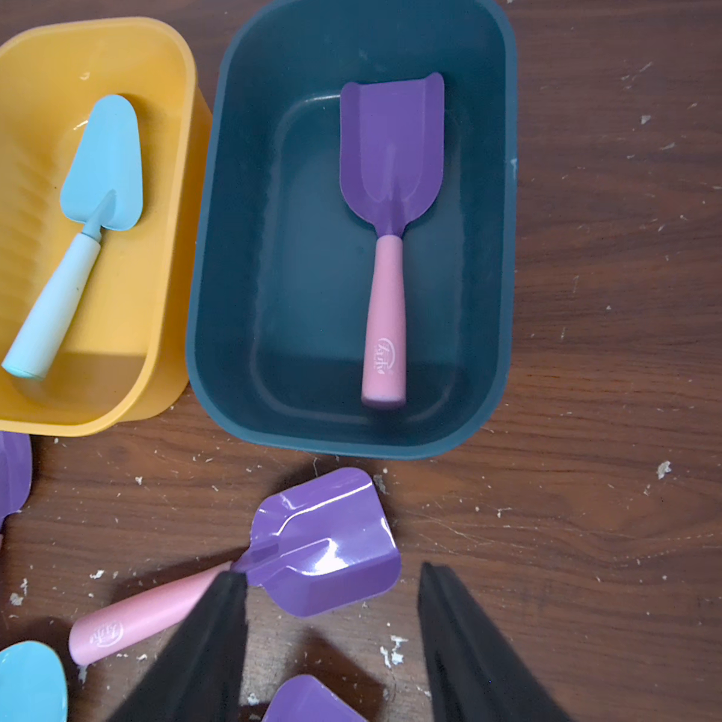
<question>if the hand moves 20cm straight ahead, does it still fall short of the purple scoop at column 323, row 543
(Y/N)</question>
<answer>N</answer>
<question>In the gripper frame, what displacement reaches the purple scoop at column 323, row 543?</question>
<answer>0.4cm right, then 10.7cm down, then 10.6cm forward</answer>
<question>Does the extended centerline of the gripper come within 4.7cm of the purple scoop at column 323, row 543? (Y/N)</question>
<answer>N</answer>
